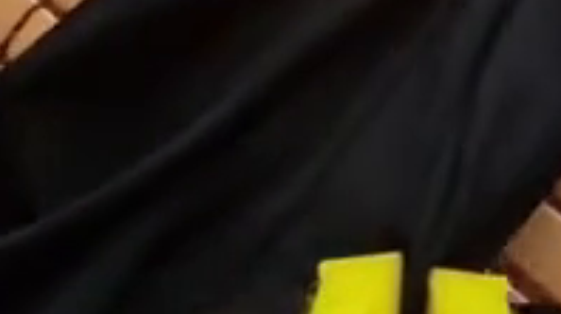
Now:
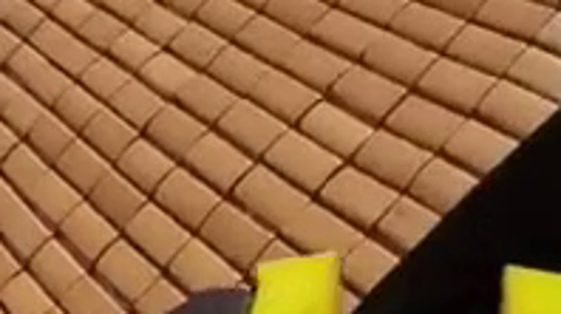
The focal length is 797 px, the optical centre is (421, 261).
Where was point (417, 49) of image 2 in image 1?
out of view
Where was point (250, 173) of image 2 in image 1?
out of view
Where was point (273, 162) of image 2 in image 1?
out of view
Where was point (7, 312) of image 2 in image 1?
out of view
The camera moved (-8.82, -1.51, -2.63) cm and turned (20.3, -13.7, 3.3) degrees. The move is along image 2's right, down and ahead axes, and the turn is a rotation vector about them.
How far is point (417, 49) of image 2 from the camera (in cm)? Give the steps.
Match in image 1: out of view, so can't triangulate
Depth by eye ≈ 34.4 cm
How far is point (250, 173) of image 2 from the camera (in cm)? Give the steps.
Match in image 1: out of view, so can't triangulate
Depth by eye ≈ 33.7 cm
